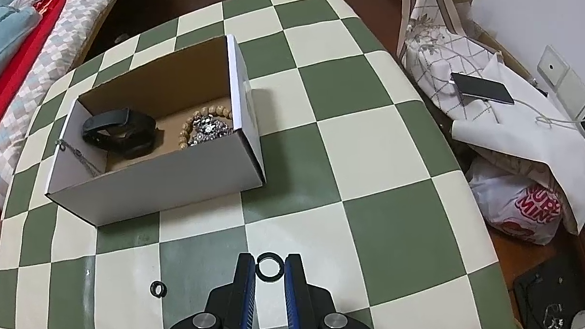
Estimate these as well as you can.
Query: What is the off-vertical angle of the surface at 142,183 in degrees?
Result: 2
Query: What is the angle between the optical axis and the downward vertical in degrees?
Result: 33
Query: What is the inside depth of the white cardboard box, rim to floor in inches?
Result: 2.8
